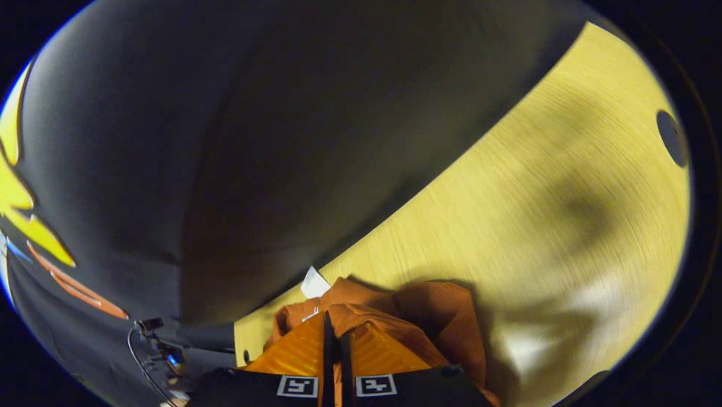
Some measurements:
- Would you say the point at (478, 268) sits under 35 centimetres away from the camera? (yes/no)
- Yes
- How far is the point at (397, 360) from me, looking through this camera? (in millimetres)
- About 72 millimetres
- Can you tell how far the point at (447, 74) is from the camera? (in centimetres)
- About 12.2 centimetres
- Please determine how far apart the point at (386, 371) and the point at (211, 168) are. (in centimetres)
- About 14.1 centimetres
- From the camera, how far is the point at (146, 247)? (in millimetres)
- About 140 millimetres
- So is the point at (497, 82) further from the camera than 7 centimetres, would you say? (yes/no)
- Yes
